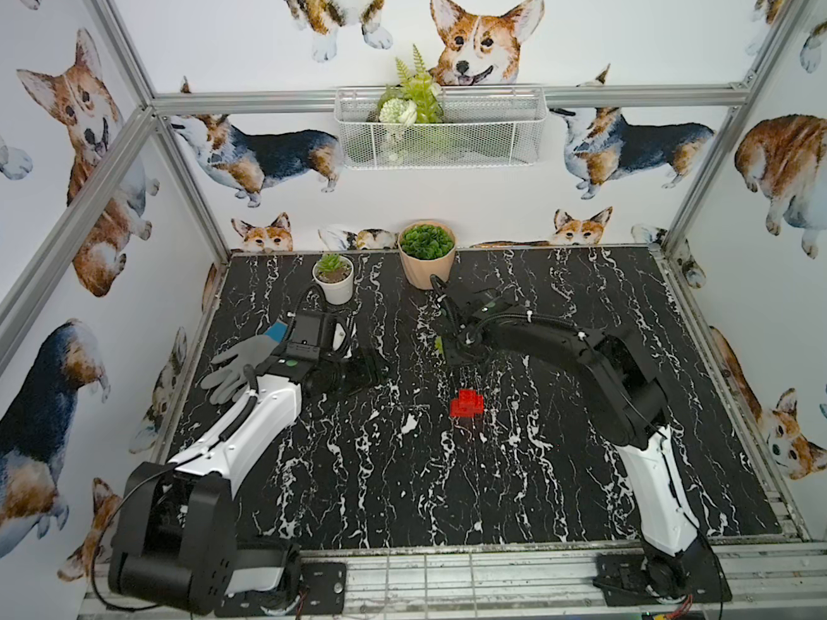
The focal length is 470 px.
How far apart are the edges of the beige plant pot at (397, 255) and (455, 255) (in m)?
0.131
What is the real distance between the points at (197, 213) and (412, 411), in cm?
69.6
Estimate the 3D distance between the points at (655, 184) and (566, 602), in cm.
91.1
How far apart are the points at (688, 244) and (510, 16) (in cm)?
75.1
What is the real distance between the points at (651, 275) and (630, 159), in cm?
29.7
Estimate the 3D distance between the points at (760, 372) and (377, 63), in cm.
102.8
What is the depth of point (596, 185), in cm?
115.5
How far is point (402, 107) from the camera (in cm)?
84.8
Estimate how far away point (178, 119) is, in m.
0.982
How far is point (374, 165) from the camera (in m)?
0.928
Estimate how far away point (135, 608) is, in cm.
43.6
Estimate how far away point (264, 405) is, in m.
0.559
